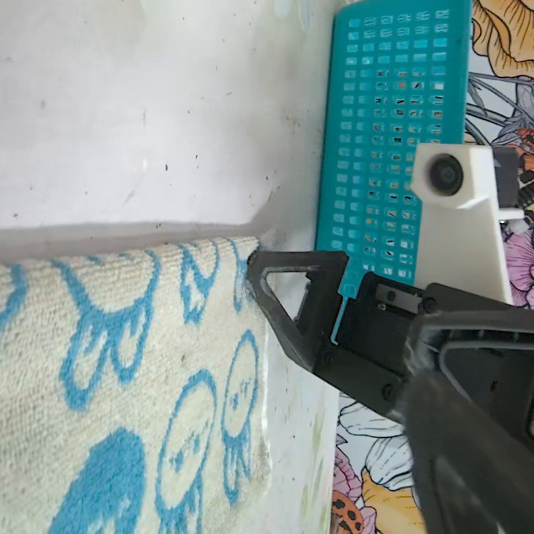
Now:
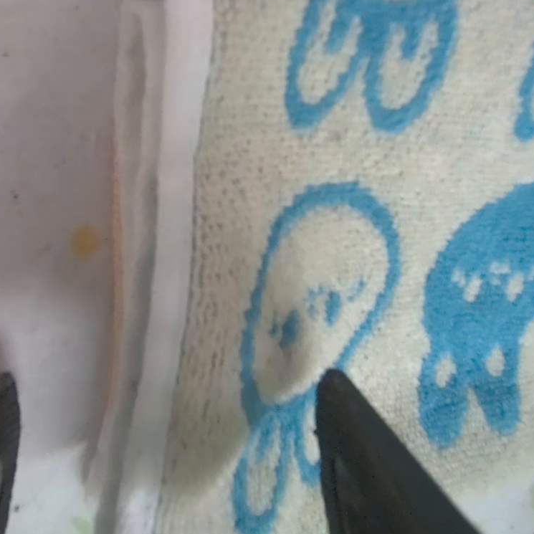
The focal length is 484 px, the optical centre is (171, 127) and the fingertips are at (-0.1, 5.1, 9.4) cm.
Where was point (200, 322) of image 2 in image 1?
out of view
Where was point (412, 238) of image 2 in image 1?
out of view
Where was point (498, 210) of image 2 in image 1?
[83, 481]
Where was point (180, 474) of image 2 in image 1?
out of view
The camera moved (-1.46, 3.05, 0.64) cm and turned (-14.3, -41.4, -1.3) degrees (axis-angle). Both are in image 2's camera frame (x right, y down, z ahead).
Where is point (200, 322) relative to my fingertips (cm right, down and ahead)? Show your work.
Match in image 1: out of view, so can't triangulate
Depth ≈ 8.9 cm
Right of the camera ≈ 0.5 cm
Down from the camera ≈ 3.4 cm
Offset = (right, down, depth) - fingertips = (0.5, 3.4, 8.9) - (-0.1, 5.1, 9.4) = (0.6, -1.7, -0.5) cm
Would the fingertips close on that exact spot? maybe
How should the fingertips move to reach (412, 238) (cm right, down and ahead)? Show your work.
Match in image 1: out of view, so can't triangulate
Depth ≈ 10.5 cm
Right of the camera = (x - centre x) × depth / focal length = (412 - 171) × 10.5 / 484 = 5.2 cm
Down from the camera = (y - centre y) × depth / focal length = (238 - 127) × 10.5 / 484 = 2.4 cm
Offset = (right, down, depth) - fingertips = (5.2, 2.4, 10.5) - (-0.1, 5.1, 9.4) = (5.3, -2.7, 1.1) cm
Would the fingertips close on that exact spot? no
